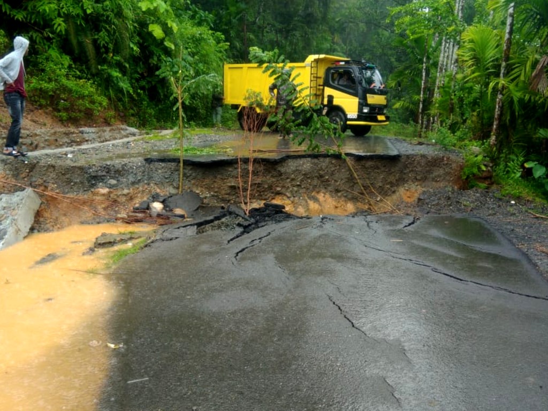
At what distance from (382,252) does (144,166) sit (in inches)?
184

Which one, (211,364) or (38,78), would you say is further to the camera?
(38,78)

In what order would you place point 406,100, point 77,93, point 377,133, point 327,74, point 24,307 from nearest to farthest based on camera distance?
1. point 24,307
2. point 77,93
3. point 327,74
4. point 377,133
5. point 406,100

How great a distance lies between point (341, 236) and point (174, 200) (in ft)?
10.1

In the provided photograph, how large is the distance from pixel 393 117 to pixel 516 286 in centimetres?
2530

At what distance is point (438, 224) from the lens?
7320mm

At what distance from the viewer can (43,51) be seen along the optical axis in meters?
11.5

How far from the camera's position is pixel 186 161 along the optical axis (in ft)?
27.6

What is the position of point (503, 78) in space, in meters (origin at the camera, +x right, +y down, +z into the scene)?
(4.77, -2.63, 9.11)

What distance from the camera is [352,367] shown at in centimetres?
326

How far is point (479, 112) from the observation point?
10578 millimetres

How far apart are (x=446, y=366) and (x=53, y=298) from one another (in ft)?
12.2

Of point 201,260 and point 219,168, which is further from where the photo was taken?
point 219,168

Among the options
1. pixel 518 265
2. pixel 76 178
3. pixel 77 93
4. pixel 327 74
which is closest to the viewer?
pixel 518 265

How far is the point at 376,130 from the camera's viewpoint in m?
20.9

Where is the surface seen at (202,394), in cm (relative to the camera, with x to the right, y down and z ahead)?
(-48, 128, 298)

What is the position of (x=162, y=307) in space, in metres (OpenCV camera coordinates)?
(-1.08, 1.00, 4.29)

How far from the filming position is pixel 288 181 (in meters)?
8.83

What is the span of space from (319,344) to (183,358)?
3.57 ft

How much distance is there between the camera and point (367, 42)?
33281 mm

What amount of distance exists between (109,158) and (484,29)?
8.58 meters

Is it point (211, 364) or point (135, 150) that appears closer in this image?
point (211, 364)

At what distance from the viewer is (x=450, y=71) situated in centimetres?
1569
